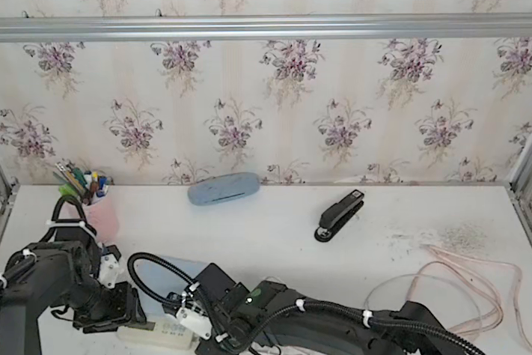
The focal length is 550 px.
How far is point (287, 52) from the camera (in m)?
1.03
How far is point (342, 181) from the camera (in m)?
1.25
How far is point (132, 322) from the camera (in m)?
0.88
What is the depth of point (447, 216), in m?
1.19
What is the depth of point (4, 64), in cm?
102.7
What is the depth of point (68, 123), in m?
1.13
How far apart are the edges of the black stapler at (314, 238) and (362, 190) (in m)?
0.15
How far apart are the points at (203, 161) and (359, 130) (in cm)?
34.3
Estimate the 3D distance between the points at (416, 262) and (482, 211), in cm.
22.8
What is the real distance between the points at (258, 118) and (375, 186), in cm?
32.1
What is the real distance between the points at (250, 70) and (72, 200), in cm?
42.1
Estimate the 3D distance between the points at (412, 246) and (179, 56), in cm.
59.5
